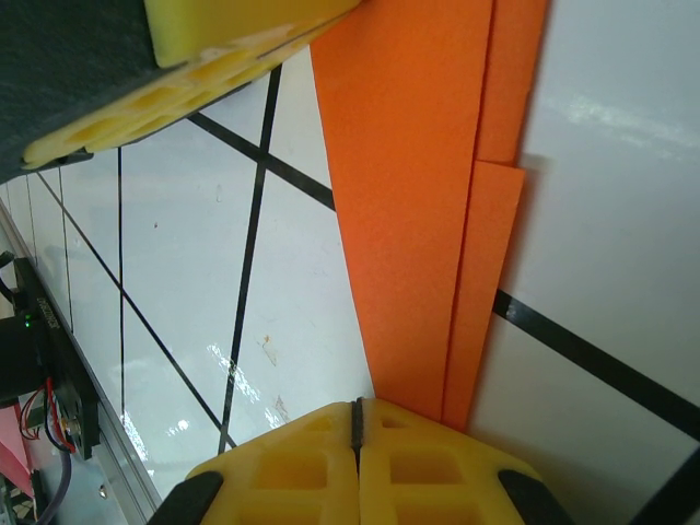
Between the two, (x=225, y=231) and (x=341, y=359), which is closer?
(x=341, y=359)

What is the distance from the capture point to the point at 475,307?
2.78 inches

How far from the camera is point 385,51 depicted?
7.1cm

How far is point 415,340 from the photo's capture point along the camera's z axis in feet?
0.261

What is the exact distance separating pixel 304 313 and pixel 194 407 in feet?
0.299

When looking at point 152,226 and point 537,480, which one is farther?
point 152,226

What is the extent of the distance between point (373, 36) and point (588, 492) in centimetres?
7.9

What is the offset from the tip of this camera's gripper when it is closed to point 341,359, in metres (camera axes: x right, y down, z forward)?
(-0.004, -0.013, 0.006)

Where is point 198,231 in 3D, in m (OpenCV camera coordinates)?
(-0.049, -0.012, 0.139)

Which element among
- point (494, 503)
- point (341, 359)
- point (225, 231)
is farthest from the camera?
point (225, 231)

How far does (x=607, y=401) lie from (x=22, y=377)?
38.9 centimetres

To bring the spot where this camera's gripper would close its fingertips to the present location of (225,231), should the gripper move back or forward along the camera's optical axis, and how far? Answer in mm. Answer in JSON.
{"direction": "forward", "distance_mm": 34}

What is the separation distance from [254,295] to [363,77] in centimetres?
6.9

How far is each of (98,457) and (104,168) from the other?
0.760 feet

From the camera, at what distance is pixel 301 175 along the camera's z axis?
0.098 m

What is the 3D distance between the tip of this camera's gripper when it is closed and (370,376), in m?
0.011

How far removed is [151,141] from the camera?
0.153 m

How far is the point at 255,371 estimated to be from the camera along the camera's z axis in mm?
129

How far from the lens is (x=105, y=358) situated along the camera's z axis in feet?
0.841

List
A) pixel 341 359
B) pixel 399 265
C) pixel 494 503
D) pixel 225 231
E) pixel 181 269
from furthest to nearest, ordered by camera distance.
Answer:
pixel 181 269 > pixel 225 231 > pixel 341 359 > pixel 399 265 > pixel 494 503

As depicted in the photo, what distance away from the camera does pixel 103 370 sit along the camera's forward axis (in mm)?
267

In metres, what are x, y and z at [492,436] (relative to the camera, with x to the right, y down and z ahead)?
(0.025, 0.030, 0.075)

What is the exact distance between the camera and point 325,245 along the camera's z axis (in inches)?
3.80

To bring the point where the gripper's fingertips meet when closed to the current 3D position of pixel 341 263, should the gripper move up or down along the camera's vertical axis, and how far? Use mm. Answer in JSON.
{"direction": "up", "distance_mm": 35}

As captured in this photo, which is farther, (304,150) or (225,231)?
(225,231)

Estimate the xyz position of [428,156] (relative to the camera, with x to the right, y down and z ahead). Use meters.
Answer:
(0.013, -0.018, 0.069)

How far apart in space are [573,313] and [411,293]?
0.087 feet
